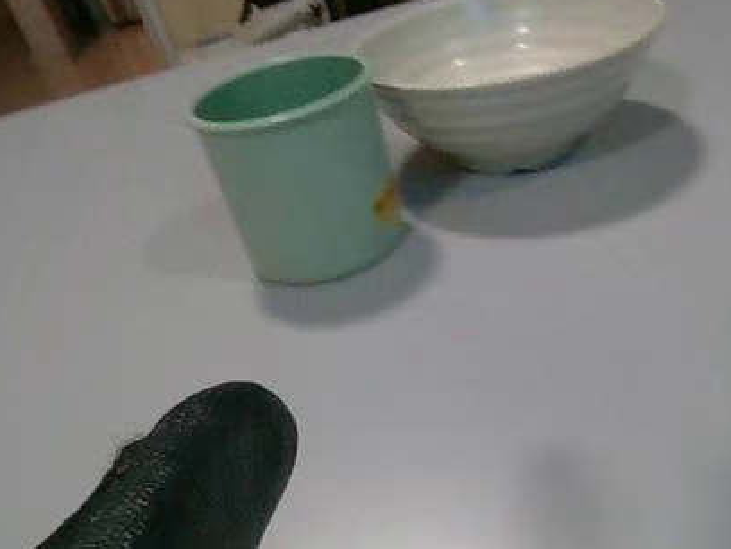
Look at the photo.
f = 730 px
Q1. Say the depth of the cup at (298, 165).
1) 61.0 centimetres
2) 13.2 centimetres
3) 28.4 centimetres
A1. 3

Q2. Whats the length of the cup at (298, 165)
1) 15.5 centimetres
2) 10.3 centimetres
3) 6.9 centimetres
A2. 2

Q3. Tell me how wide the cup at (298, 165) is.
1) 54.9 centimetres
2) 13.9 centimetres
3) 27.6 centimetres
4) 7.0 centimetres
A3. 4

